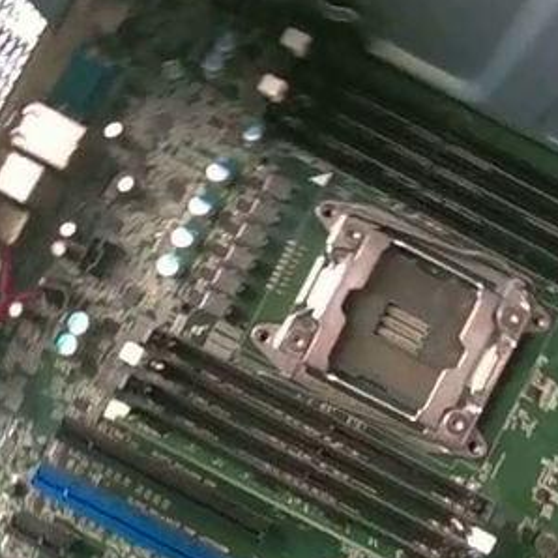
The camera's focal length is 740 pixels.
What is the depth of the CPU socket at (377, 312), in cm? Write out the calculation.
Real size ≈ 8.4 cm
Endpoints: (306, 280), (502, 369)
Apparent size = √((502 - 306)² + (369 - 280)²) = 215 px
Distance = focal length × real size / apparent size = 740 × 8.4 / 215 = 28.9 cm
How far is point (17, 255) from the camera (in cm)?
28.9
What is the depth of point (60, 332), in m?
0.29
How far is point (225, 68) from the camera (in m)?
0.30
